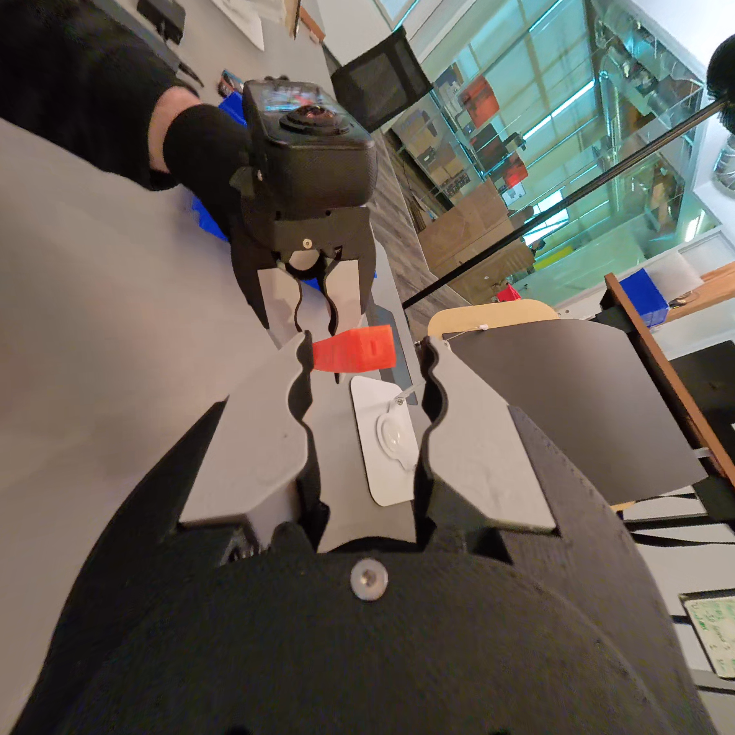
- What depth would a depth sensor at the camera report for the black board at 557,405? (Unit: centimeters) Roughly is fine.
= 47
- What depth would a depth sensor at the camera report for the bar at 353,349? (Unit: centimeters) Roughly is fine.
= 14
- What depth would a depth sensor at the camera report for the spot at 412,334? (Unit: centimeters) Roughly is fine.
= 255
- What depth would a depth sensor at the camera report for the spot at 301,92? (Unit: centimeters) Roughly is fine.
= 15
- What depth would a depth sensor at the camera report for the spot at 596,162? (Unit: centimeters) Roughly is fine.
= 463
